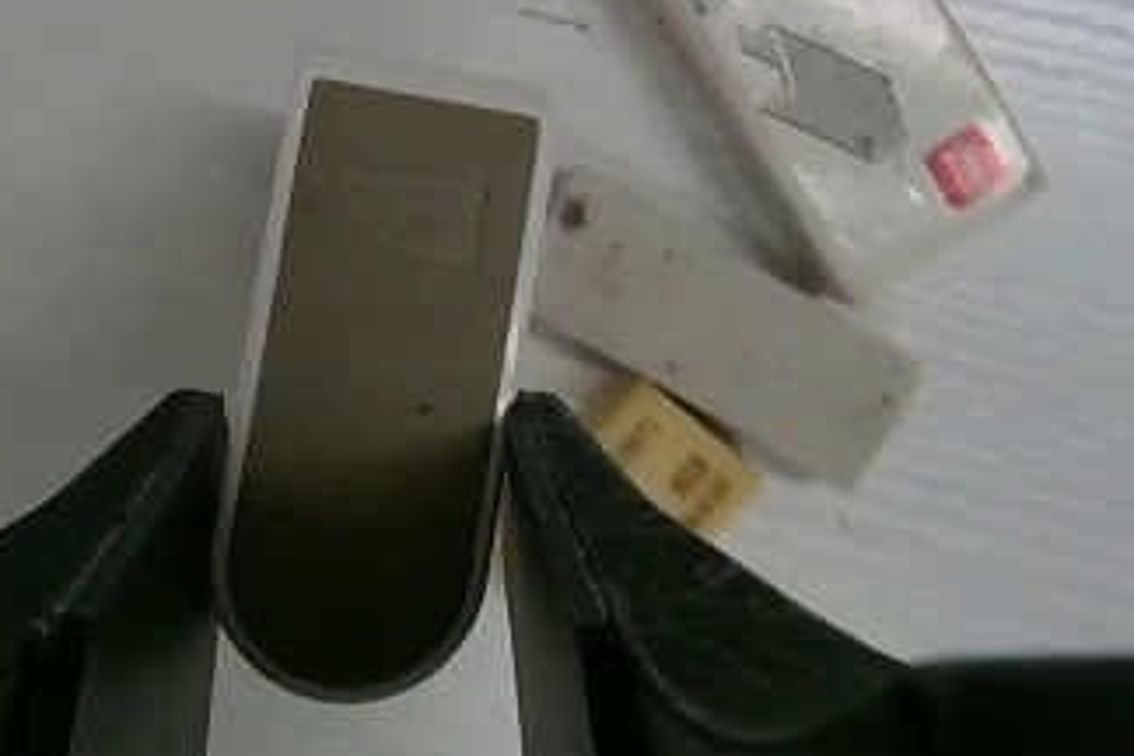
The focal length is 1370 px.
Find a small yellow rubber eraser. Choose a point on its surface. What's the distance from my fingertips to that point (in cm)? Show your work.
Where the fingertips would meet: pixel (361, 417), depth ~ 14.9 cm
Small yellow rubber eraser: pixel (659, 442), depth ~ 18.0 cm
Ahead = object depth - fingertip depth = 18.0 - 14.9 = 3.1 cm
Right of the fingertips ~ 3.8 cm
Down from the fingertips ~ 0.7 cm
Total distance = sqrt(ahead**2 + right**2 + down**2) = sqrt(3.1**2 + 3.8**2 + 0.7**2) = 5.0 cm
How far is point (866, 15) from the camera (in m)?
0.172
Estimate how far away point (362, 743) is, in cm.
19.7
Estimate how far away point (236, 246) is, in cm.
19.0
